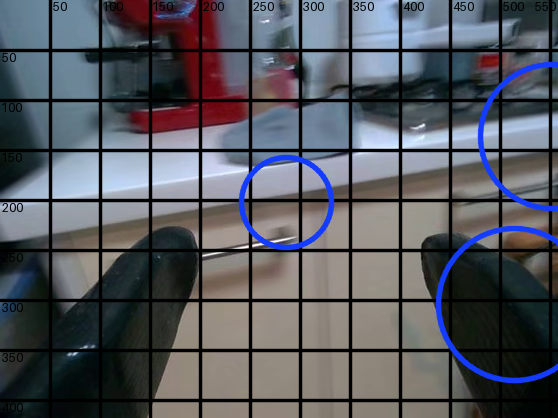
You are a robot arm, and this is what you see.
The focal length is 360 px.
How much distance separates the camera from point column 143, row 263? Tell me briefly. The camera depth at point column 143, row 263 is 7.4 centimetres.
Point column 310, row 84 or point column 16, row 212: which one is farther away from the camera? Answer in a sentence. When point column 310, row 84 and point column 16, row 212 are compared by camera distance, the farther is point column 310, row 84.
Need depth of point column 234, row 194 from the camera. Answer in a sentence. In camera coordinates, point column 234, row 194 has a depth of 36.8 centimetres.
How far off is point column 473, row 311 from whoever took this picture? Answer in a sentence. Looking through the camera, point column 473, row 311 is about 7.6 centimetres away.
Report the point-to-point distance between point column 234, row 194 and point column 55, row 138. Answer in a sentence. The distance separating point column 234, row 194 and point column 55, row 138 is roughly 71.1 centimetres.
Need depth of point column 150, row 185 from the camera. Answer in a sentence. The distance between the lens and point column 150, row 185 is 34.4 centimetres.
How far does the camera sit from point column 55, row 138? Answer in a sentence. Along the camera's viewing axis, point column 55, row 138 is 85.6 centimetres out.
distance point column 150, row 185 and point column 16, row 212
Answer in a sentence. Point column 150, row 185 and point column 16, row 212 are 11.9 centimetres apart.
